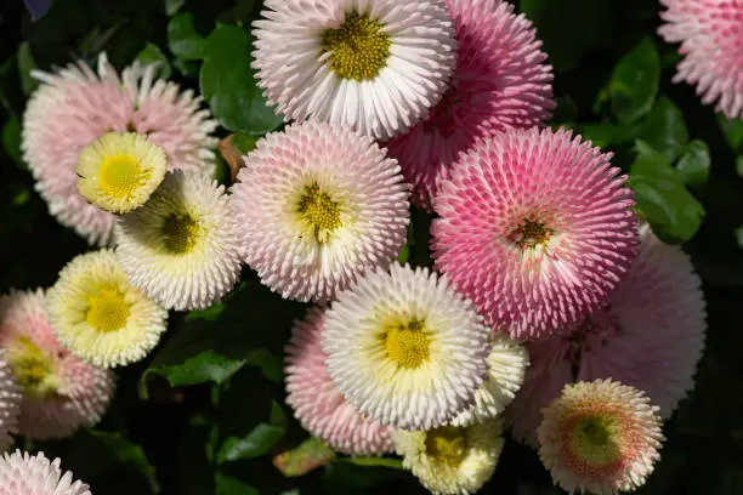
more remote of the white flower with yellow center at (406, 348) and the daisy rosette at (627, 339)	the daisy rosette
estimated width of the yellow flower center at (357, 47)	13 mm
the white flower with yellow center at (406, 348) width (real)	32 mm
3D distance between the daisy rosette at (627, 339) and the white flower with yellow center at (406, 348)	62 mm
